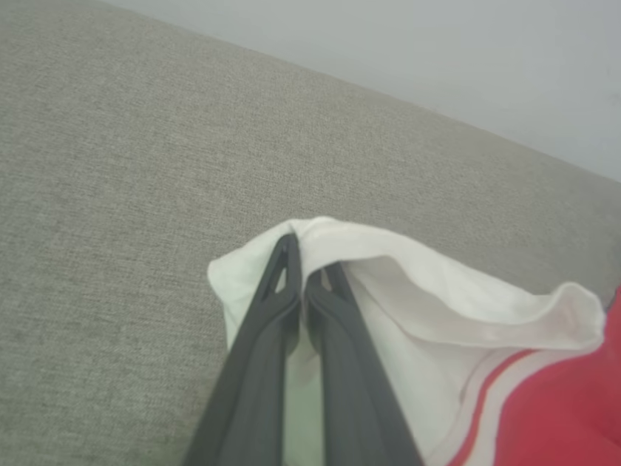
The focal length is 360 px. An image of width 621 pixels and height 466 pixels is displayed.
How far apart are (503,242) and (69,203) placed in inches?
11.03

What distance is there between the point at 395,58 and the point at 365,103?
0.786ft

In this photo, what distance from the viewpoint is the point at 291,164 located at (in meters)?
0.25

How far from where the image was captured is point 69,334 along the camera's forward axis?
145mm

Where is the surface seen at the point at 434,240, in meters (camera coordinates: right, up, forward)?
(0.084, -0.004, 0.247)

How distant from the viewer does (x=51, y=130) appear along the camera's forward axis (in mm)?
204

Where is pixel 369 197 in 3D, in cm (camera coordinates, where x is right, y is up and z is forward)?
(4.1, 2.5, 25.5)

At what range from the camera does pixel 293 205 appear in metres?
0.23

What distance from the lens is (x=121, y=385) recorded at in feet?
0.46

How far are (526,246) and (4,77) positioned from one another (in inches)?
14.94

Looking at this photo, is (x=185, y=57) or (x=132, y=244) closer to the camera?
(x=132, y=244)

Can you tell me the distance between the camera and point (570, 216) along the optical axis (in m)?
0.34

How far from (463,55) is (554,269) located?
39.7 centimetres

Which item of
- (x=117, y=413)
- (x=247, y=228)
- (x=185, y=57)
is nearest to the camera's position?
(x=117, y=413)

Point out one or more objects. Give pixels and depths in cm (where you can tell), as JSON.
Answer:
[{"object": "pale wall", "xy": [511, 53], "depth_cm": 52.9}, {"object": "white cloth", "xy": [436, 297]}]

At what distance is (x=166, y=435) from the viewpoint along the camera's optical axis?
5.36 inches

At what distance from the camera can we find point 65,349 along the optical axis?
0.463 ft
